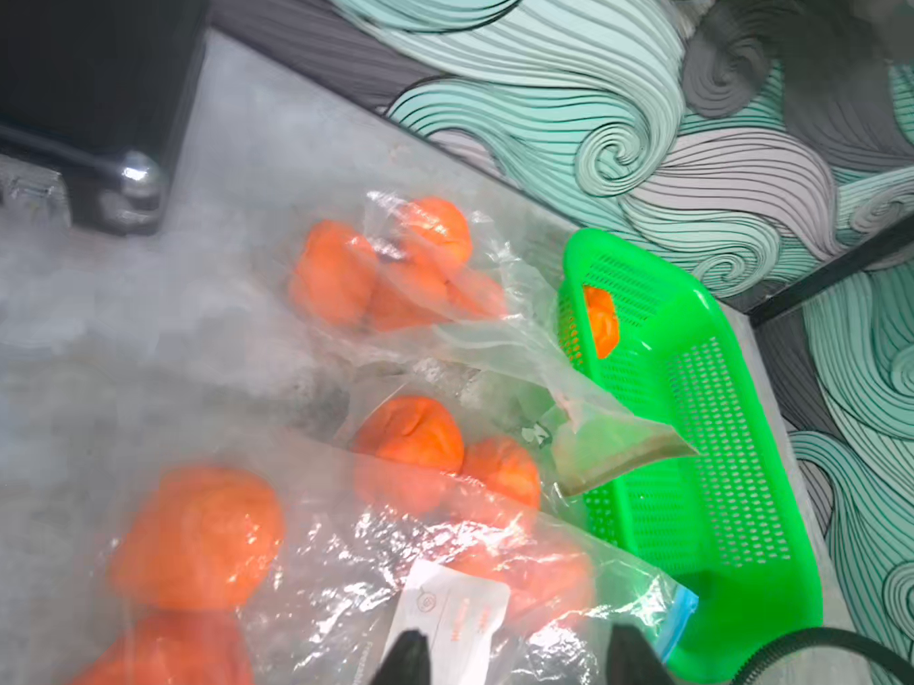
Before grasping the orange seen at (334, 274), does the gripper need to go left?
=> Yep.
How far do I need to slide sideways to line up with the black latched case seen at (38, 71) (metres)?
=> Probably 0.256 m left.
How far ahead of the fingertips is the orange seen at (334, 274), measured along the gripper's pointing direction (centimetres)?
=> About 24.2 cm, forward only.
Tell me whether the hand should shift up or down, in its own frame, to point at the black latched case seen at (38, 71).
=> The gripper should go up.
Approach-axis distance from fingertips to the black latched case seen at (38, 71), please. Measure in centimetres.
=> 22.5 cm ahead.
